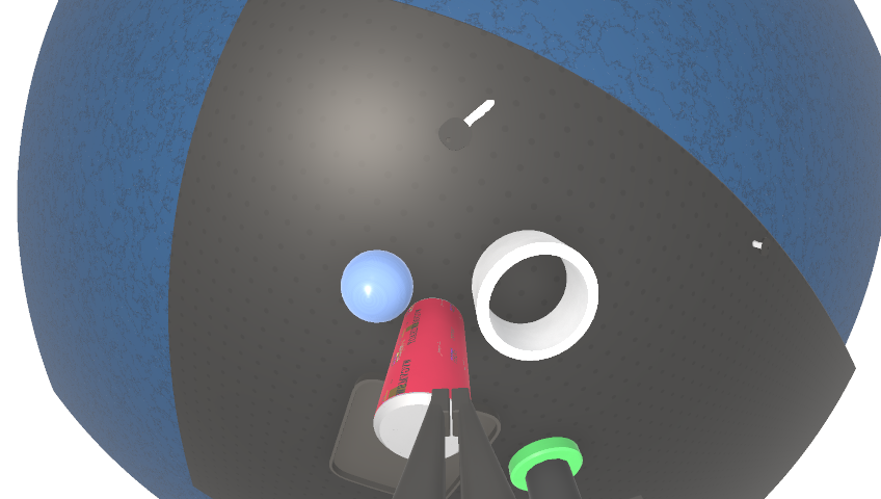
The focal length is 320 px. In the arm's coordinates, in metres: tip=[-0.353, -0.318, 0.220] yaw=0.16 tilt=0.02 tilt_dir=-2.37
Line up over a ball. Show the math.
Ball: pixel (376, 286)
Where the gripper would land: (449, 283)
Gap right in the image ≈ -0.050 m
Gap up in the image ≈ 0.018 m
Image right, in the arm's axes = (cos(yaw), sin(yaw)) = (cos(0.16), sin(0.16)) = (0.987, 0.159)
Image up, in the arm's axes = (-sin(yaw), cos(yaw)) = (-0.159, 0.987)
Move = gap right × image right + gap up × image up = -0.050 × (0.987, 0.159) + 0.018 × (-0.159, 0.987) = (-0.052, 0.010) m
Goal = tip + move = (-0.353, -0.318) + (-0.052, 0.010) = (-0.405, -0.308) m
Distance to move = √((-0.052)² + 0.010²) = 0.053 m
Lined up before moving (within 0.02 m)? 0.053 ≥ 0.02, so no
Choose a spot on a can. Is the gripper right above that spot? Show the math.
Can: pixel (422, 371)
Where the gripper would land: (449, 283)
Gap right in the image ≈ -0.016 m
Gap up in the image ≈ -0.011 m
Image right, in the arm's axes = (cos(yaw), sin(yaw)) = (cos(0.16), sin(0.16)) = (0.987, 0.159)
Image up, in the arm's axes = (-sin(yaw), cos(yaw)) = (-0.159, 0.987)
Move = gap right × image right + gap up × image up = -0.016 × (0.987, 0.159) + (-0.011) × (-0.159, 0.987) = (-0.014, -0.013) m
Goal = tip + move = (-0.353, -0.318) + (-0.014, -0.013) = (-0.367, -0.331) m
Distance to move = √((-0.014)² + (-0.013)²) = 0.019 m
Lined up (within 0.02 m)? 0.019 < 0.02, so yes
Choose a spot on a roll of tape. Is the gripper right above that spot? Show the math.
Roll of tape: pixel (550, 326)
Where the gripper would land: (449, 283)
Gap right in the image ≈ 0.083 m
Gap up in the image ≈ -0.036 m
Image right, in the arm's axes = (cos(yaw), sin(yaw)) = (cos(0.16), sin(0.16)) = (0.987, 0.159)
Image up, in the arm's axes = (-sin(yaw), cos(yaw)) = (-0.159, 0.987)
Move = gap right × image right + gap up × image up = 0.083 × (0.987, 0.159) + (-0.036) × (-0.159, 0.987) = (0.088, -0.022) m
Goal = tip + move = (-0.353, -0.318) + (0.088, -0.022) = (-0.265, -0.340) m
Distance to move = √(0.088² + (-0.022)²) = 0.091 m
Lined up (within 0.02 m)? 0.091 ≥ 0.02, so no
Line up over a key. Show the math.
Key: pixel (461, 128)
Where the gripper would land: (449, 283)
Gap right in the image ≈ 0.013 m
Gap up in the image ≈ 0.126 m
Image right, in the arm's axes = (cos(yaw), sin(yaw)) = (cos(0.16), sin(0.16)) = (0.987, 0.159)
Image up, in the arm's axes = (-sin(yaw), cos(yaw)) = (-0.159, 0.987)
Move = gap right × image right + gap up × image up = 0.013 × (0.987, 0.159) + 0.126 × (-0.159, 0.987) = (-0.007, 0.126) m
Goal = tip + move = (-0.353, -0.318) + (-0.007, 0.126) = (-0.360, -0.192) m
Distance to move = √((-0.007)² + 0.126²) = 0.126 m
Lined up before moving (within 0.02 m)? 0.126 ≥ 0.02, so no
